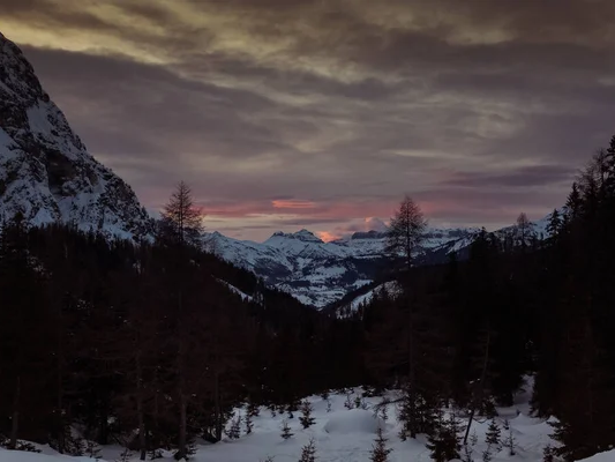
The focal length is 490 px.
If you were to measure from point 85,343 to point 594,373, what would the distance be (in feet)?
79.9

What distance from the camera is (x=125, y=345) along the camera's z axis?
2288 cm

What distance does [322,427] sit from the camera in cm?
3131

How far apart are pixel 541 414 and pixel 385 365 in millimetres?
12077

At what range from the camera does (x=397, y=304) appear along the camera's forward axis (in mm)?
27573

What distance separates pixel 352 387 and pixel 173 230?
150ft

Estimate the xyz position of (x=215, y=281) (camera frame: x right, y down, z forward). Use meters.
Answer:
(-4.31, 2.36, 23.00)

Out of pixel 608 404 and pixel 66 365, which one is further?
pixel 66 365

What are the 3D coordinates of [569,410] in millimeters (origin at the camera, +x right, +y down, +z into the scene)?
(10634, 7292, 19574)

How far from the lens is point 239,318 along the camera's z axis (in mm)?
29762

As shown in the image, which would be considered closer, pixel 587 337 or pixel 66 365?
pixel 587 337

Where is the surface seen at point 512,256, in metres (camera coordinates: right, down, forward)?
(26.70, 3.40, 62.89)

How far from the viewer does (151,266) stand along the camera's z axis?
22215 millimetres

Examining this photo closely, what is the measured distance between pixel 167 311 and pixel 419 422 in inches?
574

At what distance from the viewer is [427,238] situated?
27248 millimetres

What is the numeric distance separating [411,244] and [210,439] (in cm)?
1627

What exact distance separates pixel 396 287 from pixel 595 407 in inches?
442

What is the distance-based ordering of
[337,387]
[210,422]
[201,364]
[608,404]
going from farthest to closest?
[337,387], [210,422], [201,364], [608,404]

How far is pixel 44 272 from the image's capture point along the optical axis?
28547 millimetres

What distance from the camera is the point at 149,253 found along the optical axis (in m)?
22.7

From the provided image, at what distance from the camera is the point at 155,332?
22.7 meters

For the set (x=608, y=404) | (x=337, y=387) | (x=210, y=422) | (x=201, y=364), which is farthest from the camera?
(x=337, y=387)

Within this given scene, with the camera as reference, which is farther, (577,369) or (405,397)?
(405,397)
